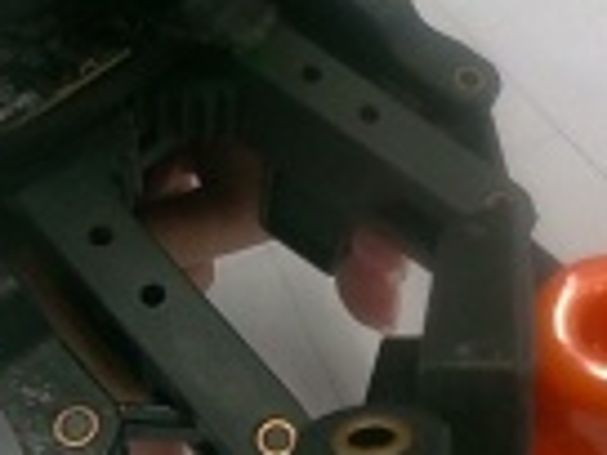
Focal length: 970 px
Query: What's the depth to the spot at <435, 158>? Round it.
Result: Roughly 14 centimeters.
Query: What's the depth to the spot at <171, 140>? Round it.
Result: Roughly 15 centimeters.
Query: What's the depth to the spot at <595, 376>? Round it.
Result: Roughly 8 centimeters.
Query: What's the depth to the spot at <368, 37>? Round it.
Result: Roughly 15 centimeters.
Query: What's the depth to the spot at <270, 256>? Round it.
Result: Roughly 28 centimeters.
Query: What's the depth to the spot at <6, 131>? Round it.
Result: Roughly 13 centimeters.
